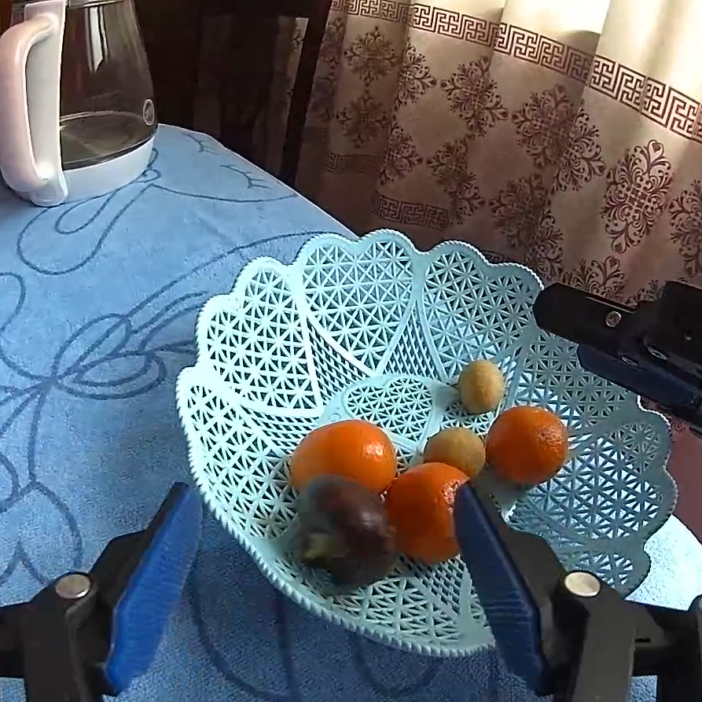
**Treating the image as a 2D array with row 0 at the bottom, is the dark fruit at (342, 534) in a higher-numbered row than the kettle?**
No

**Suppose the dark fruit at (342, 534) gets packed so it sits right over the kettle. In the photo, does the dark fruit at (342, 534) move right or left?**
Left

**After turning the printed photo 180 degrees, which side of the kettle is the dark fruit at (342, 534) on, left or right?**
Left

**Under the rule 'ignore the dark fruit at (342, 534) unless it is the nearer of it and the kettle to the lens', is the dark fruit at (342, 534) ignored?**
No

